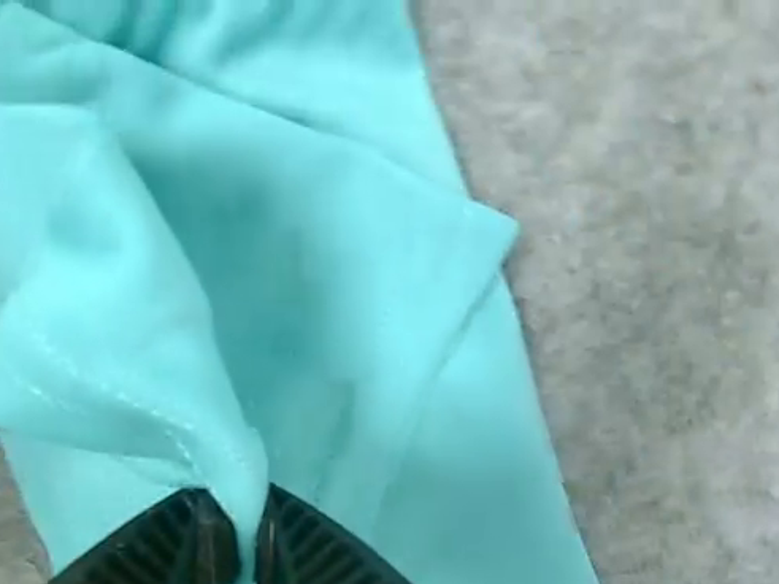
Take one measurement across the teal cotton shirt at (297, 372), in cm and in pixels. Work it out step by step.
Actual span ≈ 11.5 cm
Edges: (25, 507), (501, 273)
Span in the image = √((501 − 25)² + (507 − 273)²) = 530 px
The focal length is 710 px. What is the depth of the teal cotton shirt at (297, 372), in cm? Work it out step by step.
Distance = focal length × actual span ÷ span in the image = 710 × 11.5 ÷ 530 = 15.4 cm
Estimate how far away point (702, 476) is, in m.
0.178
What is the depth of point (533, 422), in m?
0.161
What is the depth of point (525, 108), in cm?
15.2
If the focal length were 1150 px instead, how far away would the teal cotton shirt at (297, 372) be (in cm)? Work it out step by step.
Distance = focal length × actual span ÷ span in the image = 1150 × 11.5 ÷ 530 = 25.0 cm
